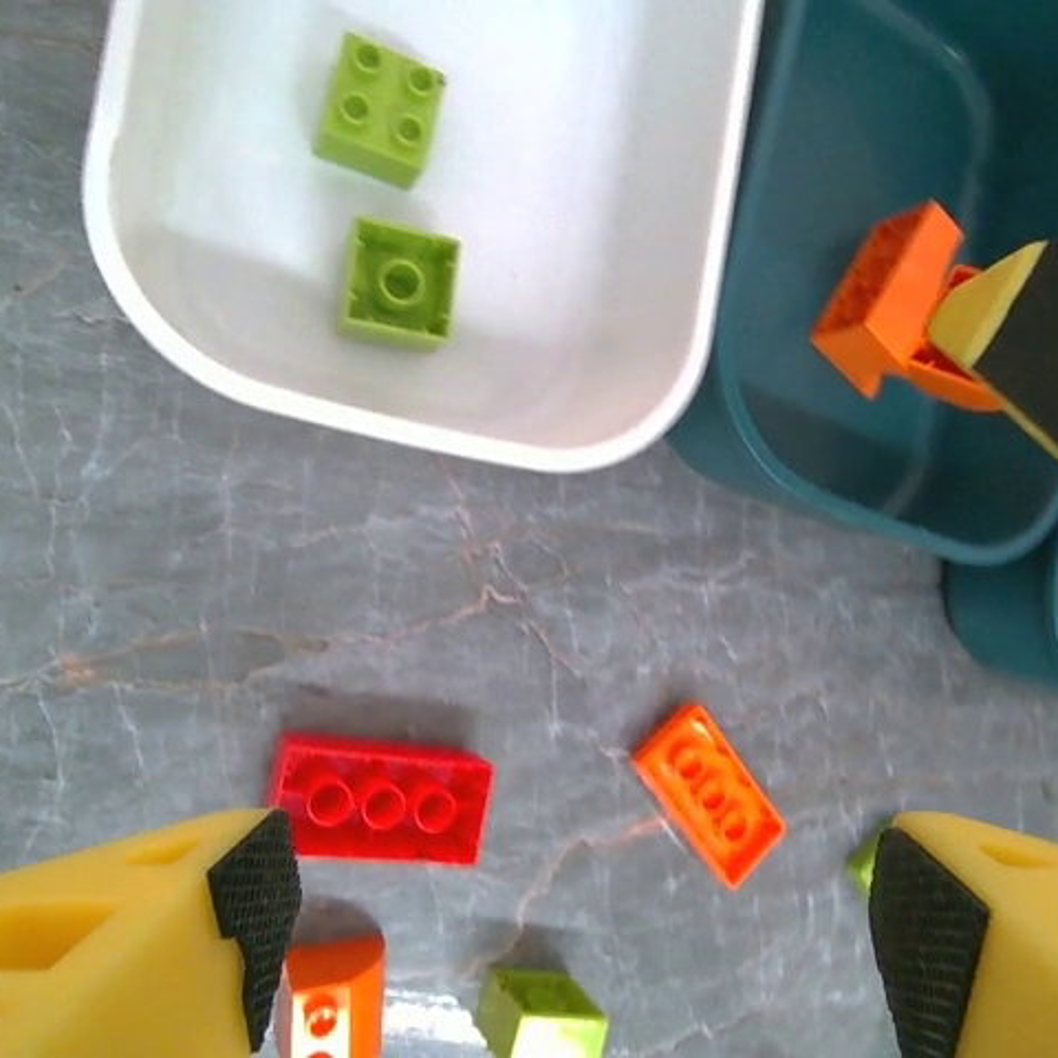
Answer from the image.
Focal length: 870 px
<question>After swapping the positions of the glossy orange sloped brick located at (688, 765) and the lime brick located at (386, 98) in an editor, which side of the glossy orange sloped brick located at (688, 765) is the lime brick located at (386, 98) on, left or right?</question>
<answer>right</answer>
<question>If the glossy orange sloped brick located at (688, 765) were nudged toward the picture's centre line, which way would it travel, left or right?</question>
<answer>left</answer>
